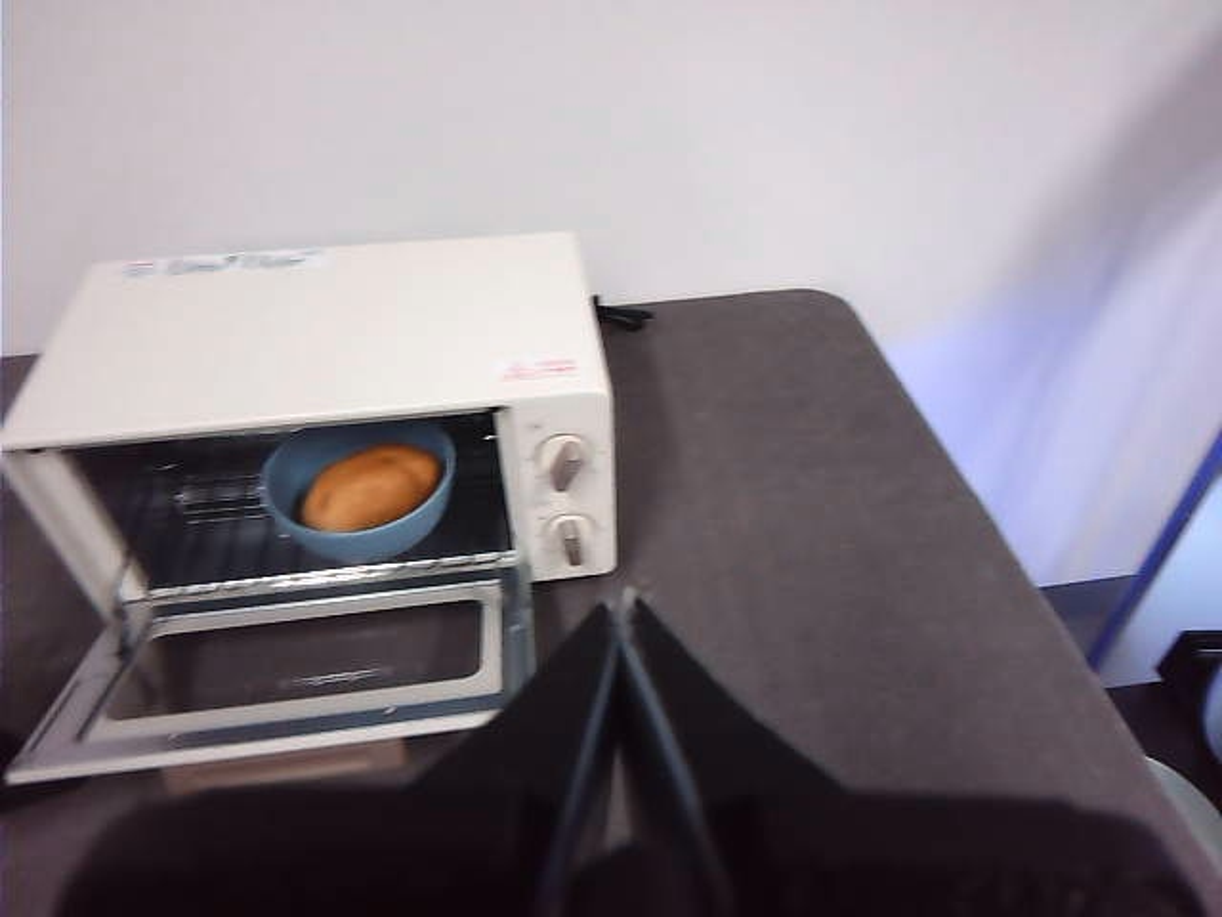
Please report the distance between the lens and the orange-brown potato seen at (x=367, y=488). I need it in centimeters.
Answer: 57.1
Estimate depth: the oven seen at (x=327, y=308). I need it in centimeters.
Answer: 59.1
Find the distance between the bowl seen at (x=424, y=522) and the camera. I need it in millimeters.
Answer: 587
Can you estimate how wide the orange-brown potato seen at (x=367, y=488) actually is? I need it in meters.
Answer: 0.051
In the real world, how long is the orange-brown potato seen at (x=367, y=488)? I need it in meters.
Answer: 0.100
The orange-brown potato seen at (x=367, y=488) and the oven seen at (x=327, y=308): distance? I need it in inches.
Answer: 5.1
